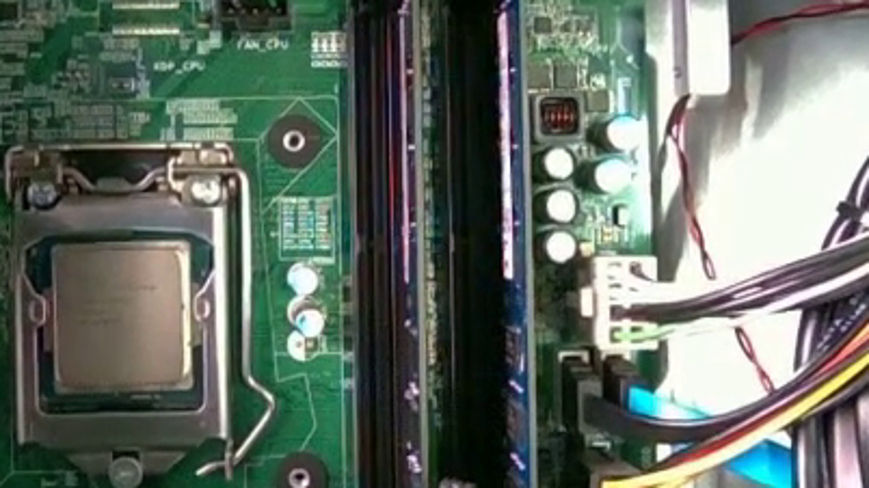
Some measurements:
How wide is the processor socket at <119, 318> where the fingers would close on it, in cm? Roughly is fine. roughly 3 cm
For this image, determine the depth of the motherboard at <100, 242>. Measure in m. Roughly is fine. roughly 0.19 m
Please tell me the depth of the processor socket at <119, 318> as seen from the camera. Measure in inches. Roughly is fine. roughly 7 in
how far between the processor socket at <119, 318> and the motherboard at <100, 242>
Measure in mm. roughly 17 mm
